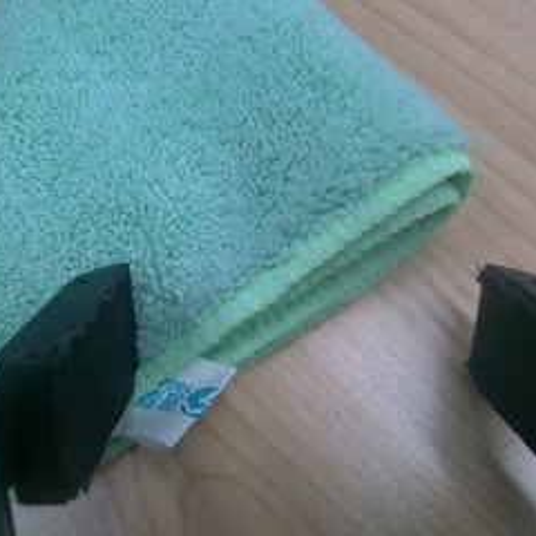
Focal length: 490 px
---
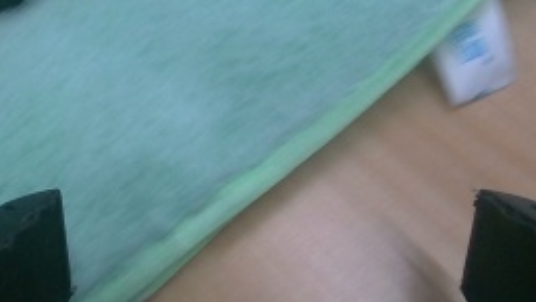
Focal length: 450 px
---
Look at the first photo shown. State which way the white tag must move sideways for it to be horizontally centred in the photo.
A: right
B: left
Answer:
A
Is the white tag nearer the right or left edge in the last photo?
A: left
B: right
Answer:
B
